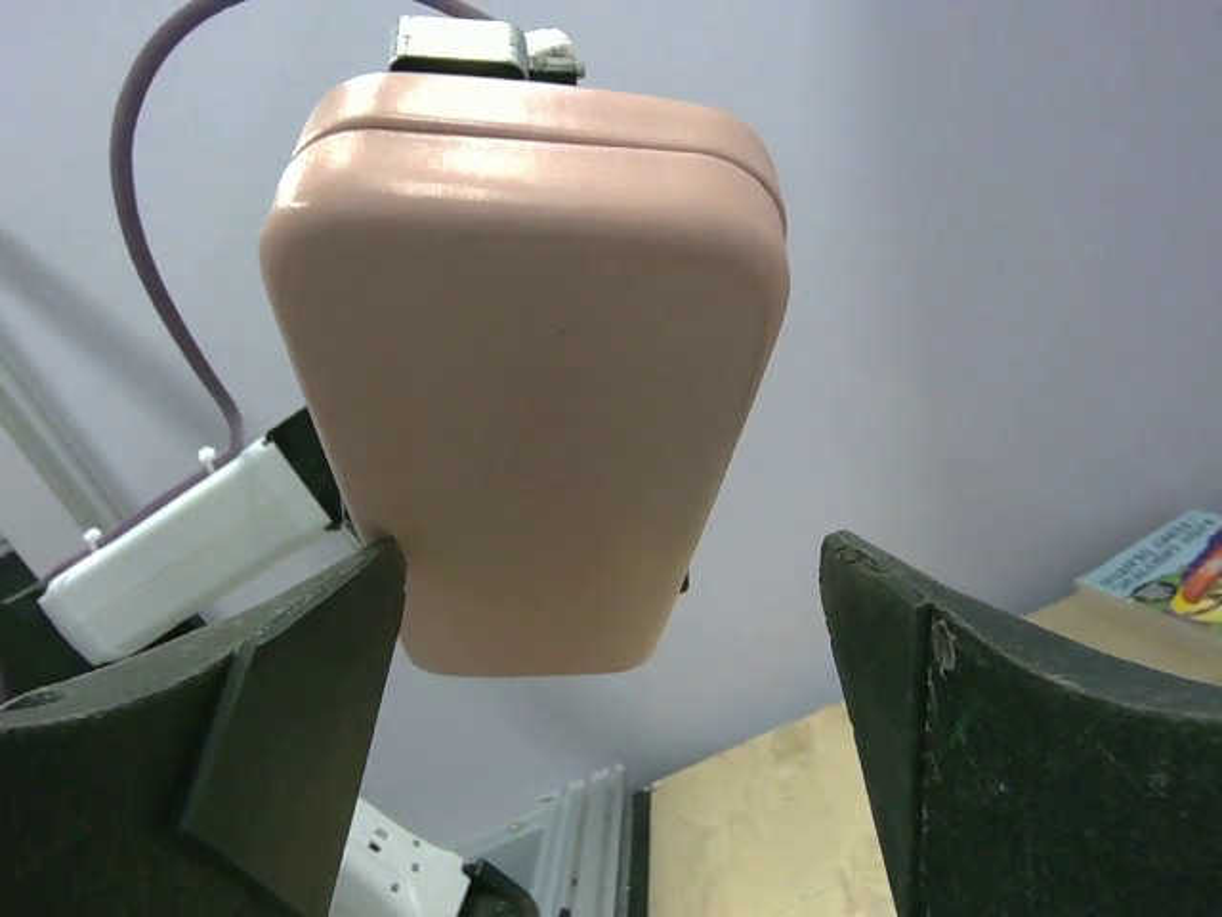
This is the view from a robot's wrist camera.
Looking at the pink case at (527, 277), how wide is it?
=> ~6.9 centimetres
